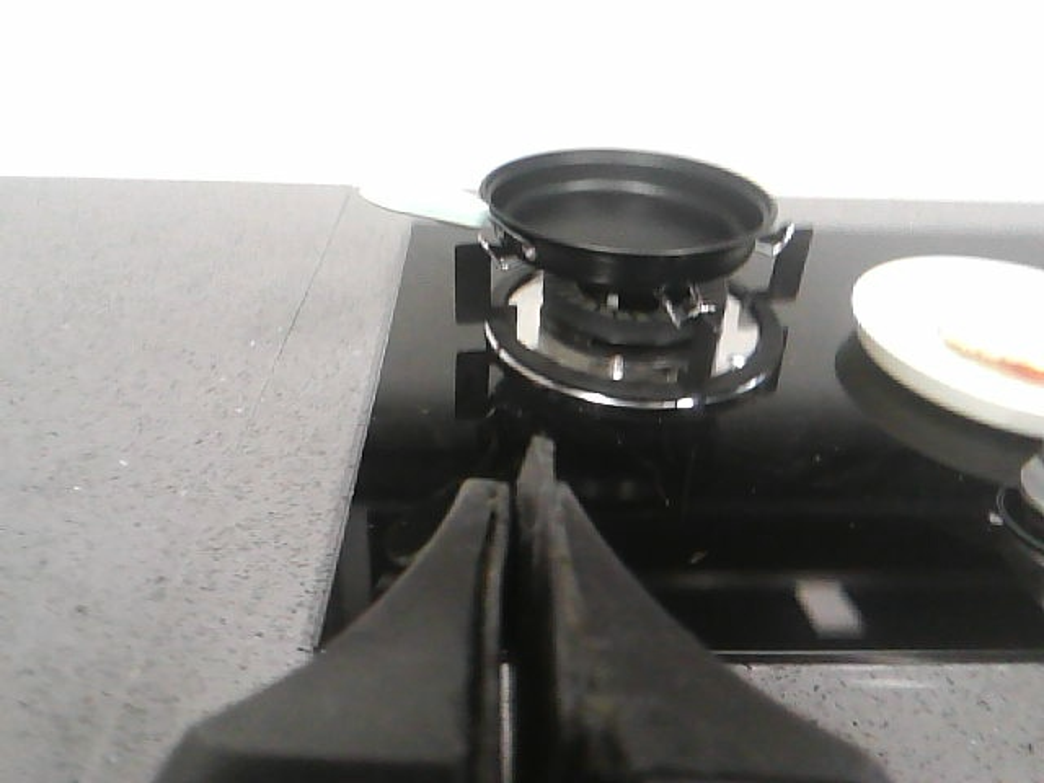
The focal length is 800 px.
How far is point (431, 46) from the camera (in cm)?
66.4
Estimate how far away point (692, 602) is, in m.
0.313
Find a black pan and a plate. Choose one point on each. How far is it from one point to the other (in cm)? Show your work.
Black pan: at (614, 219), depth ≈ 48.1 cm
Plate: at (907, 300), depth ≈ 51.8 cm
Offset across the image ≈ 19.8 cm
Depth offset = 51.8 − 48.1 = 3.7 cm
Total distance = √(offset across the image² + depth offset²) = √(19.8² + 3.7²) = 20.1 cm
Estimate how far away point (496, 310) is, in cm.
47.2
